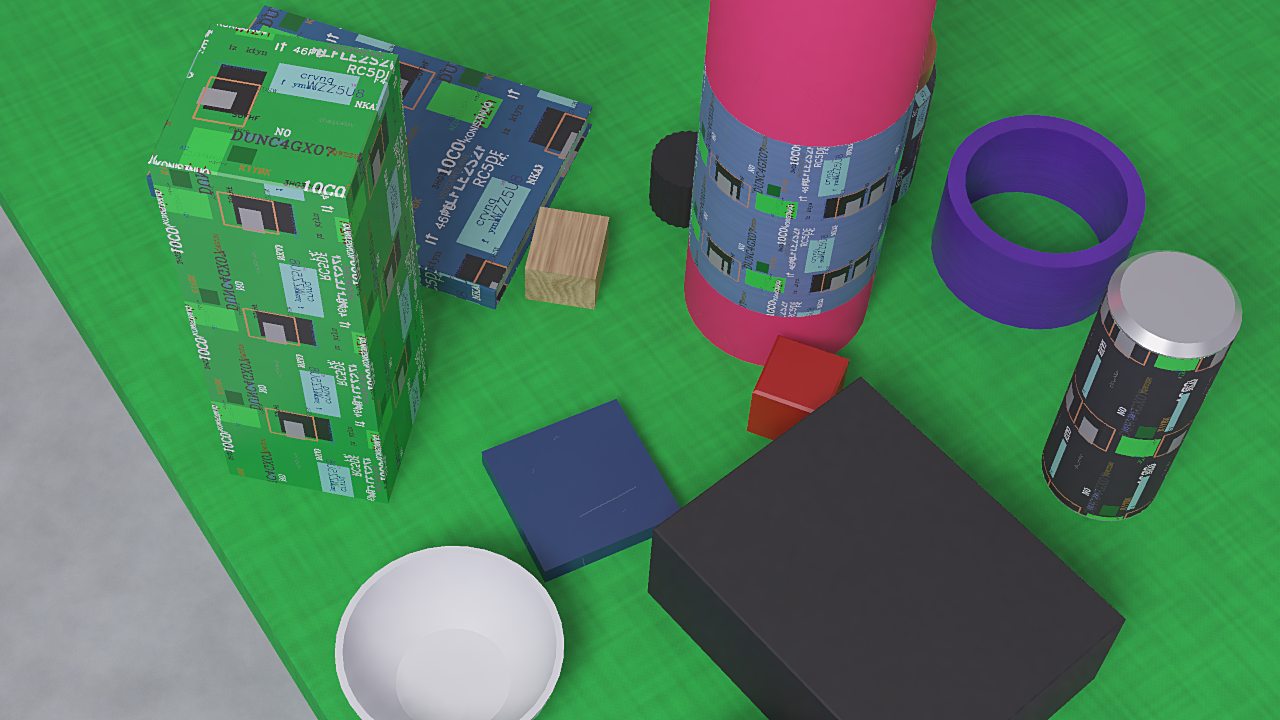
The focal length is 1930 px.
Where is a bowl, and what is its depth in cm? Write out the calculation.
Position in the image: (450, 639)
Endpoints: (337, 633), (562, 633)
Apparent size = 562 − 337 = 225 px
True size ≈ 9.0 cm
Depth = focal length × true size / apparent size = 1930 × 9.0 / 225 = 77.2 cm
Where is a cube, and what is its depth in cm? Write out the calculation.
Position in the image: (793, 386)
Endpoints: (757, 381), (822, 403)
Apparent size = √((822 − 757)² + (403 − 381)²) = 69 px
True size ≈ 3.0 cm
Depth = focal length × true size / apparent size = 1930 × 3.0 / 69 = 83.9 cm
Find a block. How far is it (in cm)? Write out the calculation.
Position in the image: (566, 258)
Endpoints: (559, 303), (573, 212)
Apparent size = √((573 − 559)² + (303 − 212)²) = 92 px
True size ≈ 4.4 cm
Depth = focal length × true size / apparent size = 1930 × 4.4 / 92 = 92.3 cm
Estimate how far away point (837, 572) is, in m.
0.770
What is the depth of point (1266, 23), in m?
1.033
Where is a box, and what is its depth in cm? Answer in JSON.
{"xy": [875, 581], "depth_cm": 76.8}
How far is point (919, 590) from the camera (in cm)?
76.7
